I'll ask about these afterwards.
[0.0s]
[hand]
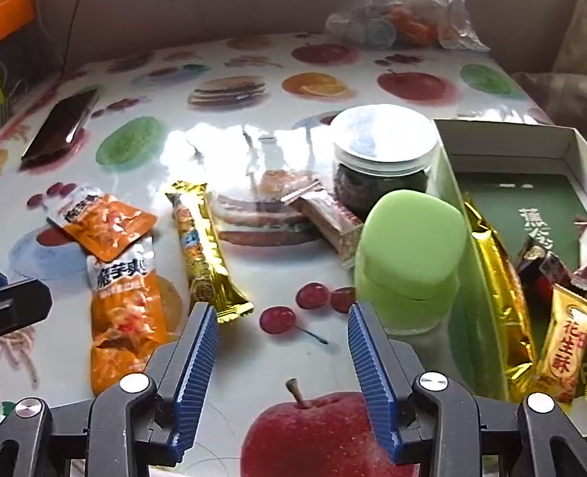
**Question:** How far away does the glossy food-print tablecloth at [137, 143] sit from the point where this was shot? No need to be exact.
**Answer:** Around 14 in.

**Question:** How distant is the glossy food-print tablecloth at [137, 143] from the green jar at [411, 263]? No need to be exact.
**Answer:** Around 12 in, point to point.

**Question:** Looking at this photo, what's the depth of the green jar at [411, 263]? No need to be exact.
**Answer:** Roughly 6 in from the viewpoint.

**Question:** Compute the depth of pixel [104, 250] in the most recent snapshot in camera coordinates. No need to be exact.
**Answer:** Maybe 10 in.

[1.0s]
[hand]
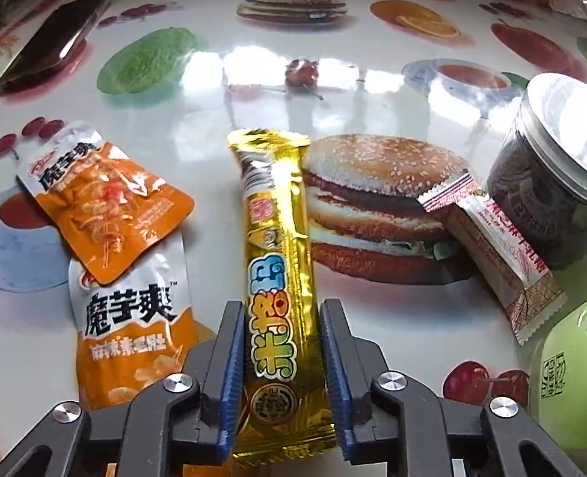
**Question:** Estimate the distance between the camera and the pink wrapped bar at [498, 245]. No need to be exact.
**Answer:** It's 5 in away.

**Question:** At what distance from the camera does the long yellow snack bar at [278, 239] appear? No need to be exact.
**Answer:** 5 in from the camera.

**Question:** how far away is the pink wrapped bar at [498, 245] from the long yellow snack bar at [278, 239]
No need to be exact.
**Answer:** 3 in

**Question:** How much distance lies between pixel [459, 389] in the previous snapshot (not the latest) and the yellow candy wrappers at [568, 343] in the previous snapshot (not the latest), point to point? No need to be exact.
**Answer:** 5 in or so.

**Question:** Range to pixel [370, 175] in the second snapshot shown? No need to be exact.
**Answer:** That's 7 in.

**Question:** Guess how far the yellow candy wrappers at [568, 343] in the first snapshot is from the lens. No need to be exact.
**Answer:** Roughly 6 in.

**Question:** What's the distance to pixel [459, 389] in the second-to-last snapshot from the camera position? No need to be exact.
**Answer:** Roughly 3 in from the viewpoint.

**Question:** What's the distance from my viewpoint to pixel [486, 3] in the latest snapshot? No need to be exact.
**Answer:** About 12 in from the camera.

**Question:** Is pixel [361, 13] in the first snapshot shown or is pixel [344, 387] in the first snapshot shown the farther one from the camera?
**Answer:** Farther: pixel [361, 13] in the first snapshot shown

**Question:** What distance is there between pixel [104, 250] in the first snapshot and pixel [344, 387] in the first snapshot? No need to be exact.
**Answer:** Just about 8 in.

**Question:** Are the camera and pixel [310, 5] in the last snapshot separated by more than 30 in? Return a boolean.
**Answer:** false

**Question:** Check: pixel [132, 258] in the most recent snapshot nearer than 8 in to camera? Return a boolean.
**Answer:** true

